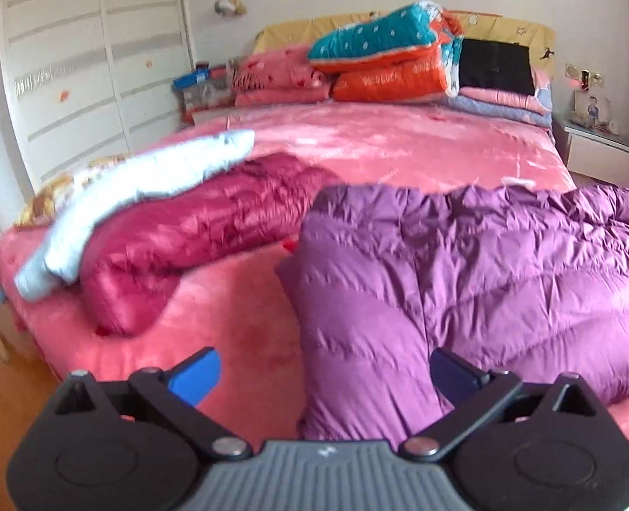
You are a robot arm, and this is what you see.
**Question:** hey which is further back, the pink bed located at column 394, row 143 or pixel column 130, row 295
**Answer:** the pink bed located at column 394, row 143

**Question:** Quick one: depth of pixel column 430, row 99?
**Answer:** 1.21 m

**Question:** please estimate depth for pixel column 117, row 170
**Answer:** 0.37 m

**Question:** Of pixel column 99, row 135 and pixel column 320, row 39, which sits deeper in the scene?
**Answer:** pixel column 99, row 135

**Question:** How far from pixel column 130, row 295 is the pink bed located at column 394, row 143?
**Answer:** 0.75 m

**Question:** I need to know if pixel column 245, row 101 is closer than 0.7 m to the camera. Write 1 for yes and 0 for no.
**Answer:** 0

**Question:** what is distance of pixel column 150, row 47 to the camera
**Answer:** 1.88 m

